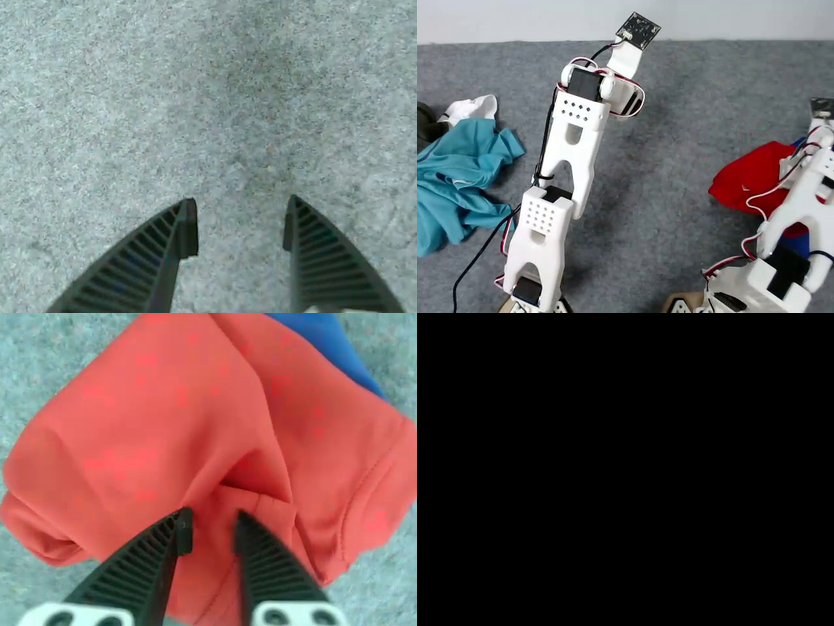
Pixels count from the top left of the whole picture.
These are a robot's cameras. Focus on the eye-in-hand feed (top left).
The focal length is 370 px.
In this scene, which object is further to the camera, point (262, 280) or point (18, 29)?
point (18, 29)

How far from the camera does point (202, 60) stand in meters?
0.26

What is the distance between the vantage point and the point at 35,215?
26.8cm

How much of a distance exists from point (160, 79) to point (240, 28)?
66 millimetres

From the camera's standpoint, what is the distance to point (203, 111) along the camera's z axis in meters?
0.26

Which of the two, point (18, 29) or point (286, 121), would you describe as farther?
point (18, 29)

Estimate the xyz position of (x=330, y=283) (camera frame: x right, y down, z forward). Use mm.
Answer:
(30, 31, 91)

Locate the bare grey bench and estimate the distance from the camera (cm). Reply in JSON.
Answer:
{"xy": [285, 74], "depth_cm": 25.0}

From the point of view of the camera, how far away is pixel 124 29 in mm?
271

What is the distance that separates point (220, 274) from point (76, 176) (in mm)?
120

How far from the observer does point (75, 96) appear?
10.71 inches

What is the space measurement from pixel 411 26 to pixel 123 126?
0.670 feet

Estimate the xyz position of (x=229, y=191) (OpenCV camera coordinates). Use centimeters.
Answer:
(1.4, 2.3, 24.9)

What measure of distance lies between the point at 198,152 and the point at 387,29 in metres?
0.15

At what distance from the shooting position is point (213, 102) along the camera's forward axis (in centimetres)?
25.6

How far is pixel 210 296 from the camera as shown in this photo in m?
0.24

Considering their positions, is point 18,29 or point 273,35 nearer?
point 273,35

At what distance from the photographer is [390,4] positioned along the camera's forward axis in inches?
9.59
